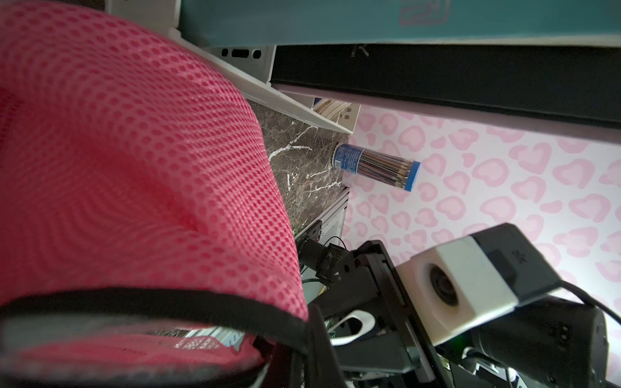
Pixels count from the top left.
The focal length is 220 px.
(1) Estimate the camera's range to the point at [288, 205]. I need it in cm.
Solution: 45.7 cm
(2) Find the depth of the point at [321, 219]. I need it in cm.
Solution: 65.0 cm
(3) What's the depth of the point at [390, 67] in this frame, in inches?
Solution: 5.7 in
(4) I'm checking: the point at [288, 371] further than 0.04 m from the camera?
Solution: yes
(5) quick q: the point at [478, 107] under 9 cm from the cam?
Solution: no
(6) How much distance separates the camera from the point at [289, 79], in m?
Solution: 0.187 m
